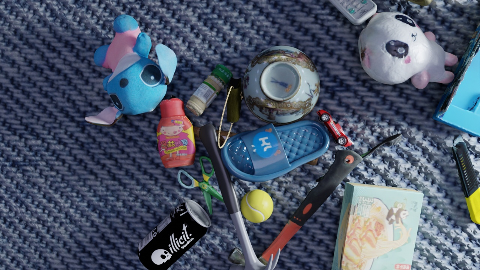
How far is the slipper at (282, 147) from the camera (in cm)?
64.3
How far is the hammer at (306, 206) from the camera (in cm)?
68.8
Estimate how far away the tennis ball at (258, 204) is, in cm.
68.6
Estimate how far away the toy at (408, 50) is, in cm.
61.7
